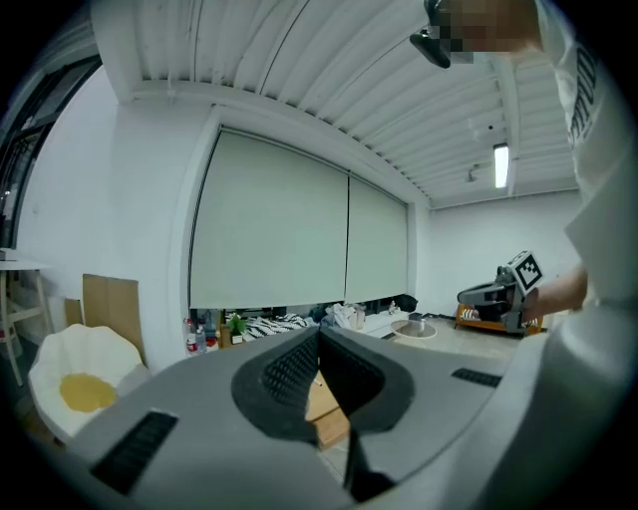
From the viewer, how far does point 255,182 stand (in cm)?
142.5

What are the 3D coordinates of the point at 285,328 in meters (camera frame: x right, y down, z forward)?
(-0.224, 0.537, 1.021)

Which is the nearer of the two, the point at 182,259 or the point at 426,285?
the point at 182,259

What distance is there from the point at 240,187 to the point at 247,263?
767 mm

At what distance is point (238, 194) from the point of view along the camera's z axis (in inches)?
52.87

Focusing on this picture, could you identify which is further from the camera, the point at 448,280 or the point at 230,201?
the point at 448,280

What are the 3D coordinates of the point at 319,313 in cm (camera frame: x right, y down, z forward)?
(4.3, 82.0, 201.6)

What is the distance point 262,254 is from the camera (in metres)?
1.456

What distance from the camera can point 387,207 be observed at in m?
2.576

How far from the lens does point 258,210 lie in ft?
4.733

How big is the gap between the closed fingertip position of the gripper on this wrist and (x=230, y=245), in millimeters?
1453

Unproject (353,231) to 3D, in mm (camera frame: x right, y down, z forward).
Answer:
(526, -329, 2093)

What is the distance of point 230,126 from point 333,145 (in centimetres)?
124.8

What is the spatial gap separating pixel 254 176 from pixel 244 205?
1.128ft

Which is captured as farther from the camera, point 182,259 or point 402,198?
point 402,198

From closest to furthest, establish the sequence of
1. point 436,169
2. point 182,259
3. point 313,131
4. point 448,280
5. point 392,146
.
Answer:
point 182,259 < point 313,131 < point 392,146 < point 436,169 < point 448,280

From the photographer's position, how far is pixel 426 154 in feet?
5.890

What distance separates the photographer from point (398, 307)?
2435mm

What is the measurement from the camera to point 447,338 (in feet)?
6.186

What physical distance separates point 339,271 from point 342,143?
167.7cm

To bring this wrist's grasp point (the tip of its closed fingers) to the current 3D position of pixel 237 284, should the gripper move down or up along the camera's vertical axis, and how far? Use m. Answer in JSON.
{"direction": "down", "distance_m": 0.230}

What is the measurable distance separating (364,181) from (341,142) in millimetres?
781

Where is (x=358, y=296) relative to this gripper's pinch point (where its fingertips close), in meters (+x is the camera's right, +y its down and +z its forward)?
(0.602, 0.555, 1.993)

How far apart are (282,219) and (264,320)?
1012mm

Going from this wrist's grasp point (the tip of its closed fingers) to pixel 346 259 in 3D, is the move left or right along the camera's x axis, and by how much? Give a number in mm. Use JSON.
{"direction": "right", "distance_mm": 396}

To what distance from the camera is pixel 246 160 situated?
1.370 metres

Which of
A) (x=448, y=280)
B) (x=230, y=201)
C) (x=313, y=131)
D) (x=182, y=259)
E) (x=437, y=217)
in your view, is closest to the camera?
(x=182, y=259)
